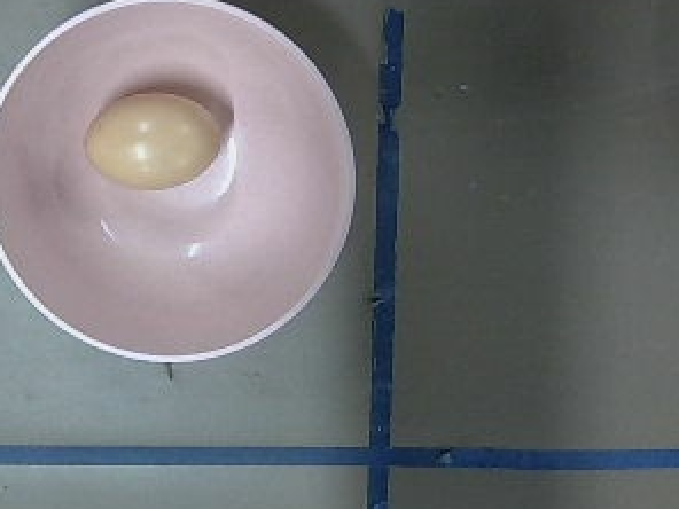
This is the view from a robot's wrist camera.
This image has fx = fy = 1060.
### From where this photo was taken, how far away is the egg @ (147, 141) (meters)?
Roughly 0.450m.

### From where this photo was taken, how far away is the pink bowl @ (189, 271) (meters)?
Roughly 0.481m.

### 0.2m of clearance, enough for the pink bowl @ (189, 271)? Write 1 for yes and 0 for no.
1

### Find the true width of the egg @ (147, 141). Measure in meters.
Probably around 0.058m.

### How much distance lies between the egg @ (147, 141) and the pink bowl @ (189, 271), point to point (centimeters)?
I'd say 6.7cm.

